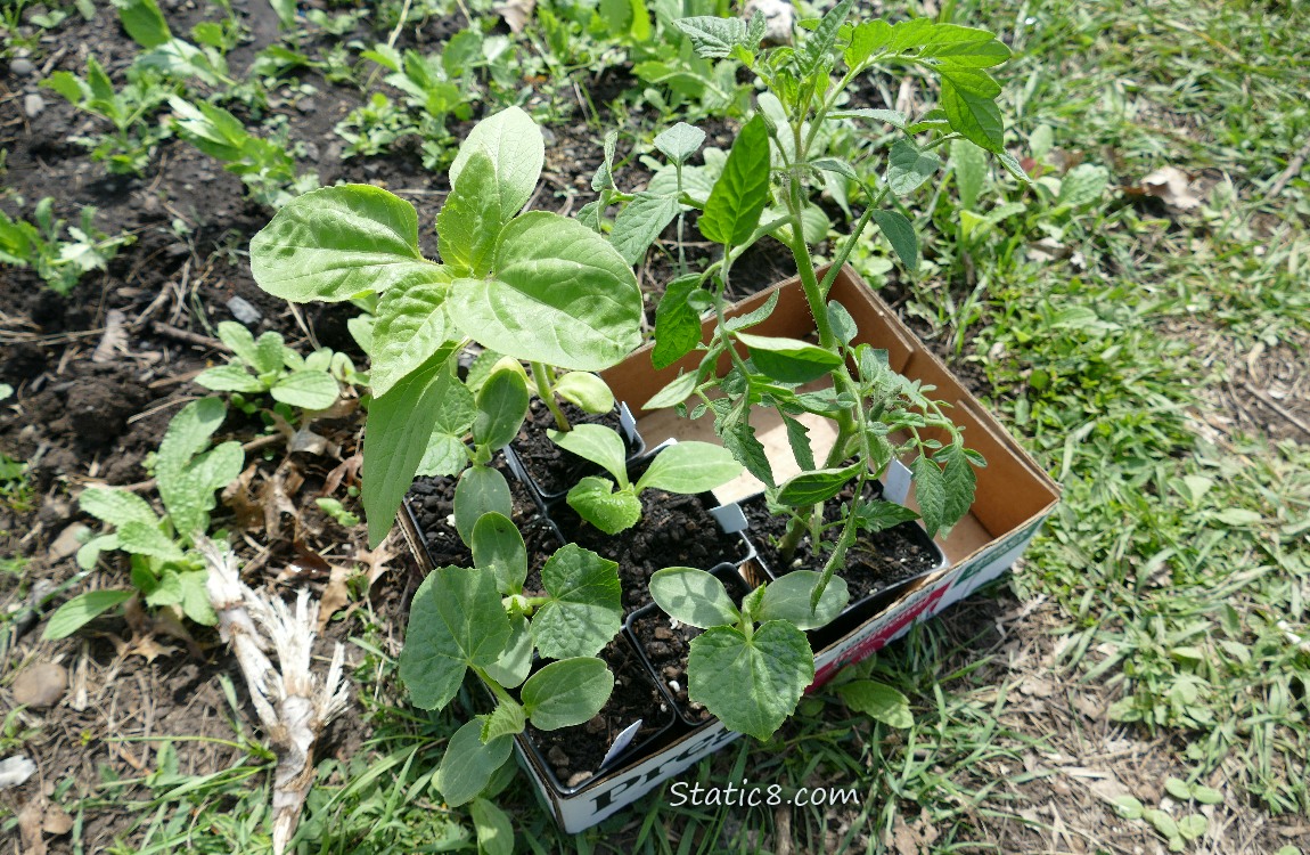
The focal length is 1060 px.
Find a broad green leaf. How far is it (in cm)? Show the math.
Position in the image: (400, 439)
Endpoints: (368, 542), (447, 345)
Size in the image = √((447 − 368)² + (542 − 345)²) = 212 px
Actual size ≈ 8.4 cm
Distance from the camera = focal length × actual size ÷ size in the image = 1060 × 8.4 ÷ 212 = 42.0 cm
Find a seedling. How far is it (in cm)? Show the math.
Position in the image: (835, 351)
Endpoints: (813, 599), (845, 0)
Size in the image = √((845 − 813)² + (599 − 0)²) = 600 px
Actual size ≈ 23.1 cm
Distance from the camera = focal length × actual size ÷ size in the image = 1060 × 23.1 ÷ 600 = 40.8 cm
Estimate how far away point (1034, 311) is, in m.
0.72
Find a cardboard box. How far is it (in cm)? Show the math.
Position in the image: (966, 543)
Endpoints: (561, 827), (950, 374)
Size in the image = √((950 − 561)² + (827 − 374)²) = 597 px
Actual size ≈ 32.5 cm
Distance from the camera = focal length × actual size ÷ size in the image = 1060 × 32.5 ÷ 597 = 57.7 cm
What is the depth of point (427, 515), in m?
0.56
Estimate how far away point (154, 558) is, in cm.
60.9
